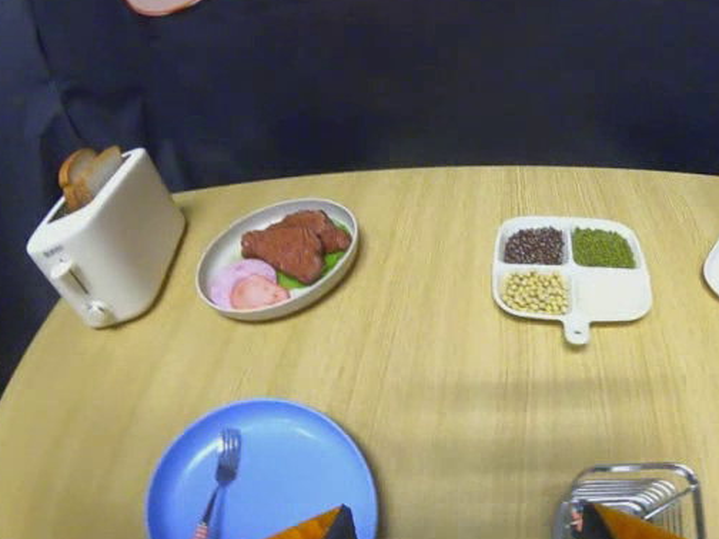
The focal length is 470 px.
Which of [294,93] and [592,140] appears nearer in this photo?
[592,140]

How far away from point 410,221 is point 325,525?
1.579 ft

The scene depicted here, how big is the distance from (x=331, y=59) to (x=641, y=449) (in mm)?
686

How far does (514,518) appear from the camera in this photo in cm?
26.0

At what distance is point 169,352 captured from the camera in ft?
1.604

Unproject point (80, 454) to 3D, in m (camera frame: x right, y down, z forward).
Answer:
(-0.316, 0.203, 0.400)

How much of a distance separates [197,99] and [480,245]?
2.004 ft

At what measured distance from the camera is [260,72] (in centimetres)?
69.5

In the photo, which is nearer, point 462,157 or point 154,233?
point 154,233

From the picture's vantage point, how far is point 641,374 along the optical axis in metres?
0.323

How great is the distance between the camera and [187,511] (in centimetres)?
31.8

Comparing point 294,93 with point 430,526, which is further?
point 294,93

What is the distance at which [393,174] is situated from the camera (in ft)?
2.227

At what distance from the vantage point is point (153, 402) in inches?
17.07

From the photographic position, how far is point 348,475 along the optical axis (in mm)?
314

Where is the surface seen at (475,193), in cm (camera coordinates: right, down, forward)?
(14.7, -11.7, 59.1)

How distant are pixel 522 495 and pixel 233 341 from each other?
0.331m

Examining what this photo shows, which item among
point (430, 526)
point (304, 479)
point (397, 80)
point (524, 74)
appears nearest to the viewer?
point (430, 526)

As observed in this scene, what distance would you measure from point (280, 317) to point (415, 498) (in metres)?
0.261

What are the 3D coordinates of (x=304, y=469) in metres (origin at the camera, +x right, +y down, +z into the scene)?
(-0.049, 0.173, 0.329)

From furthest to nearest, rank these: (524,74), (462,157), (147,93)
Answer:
(147,93) → (462,157) → (524,74)

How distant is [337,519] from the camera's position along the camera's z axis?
0.125 m

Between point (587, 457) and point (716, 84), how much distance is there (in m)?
0.611
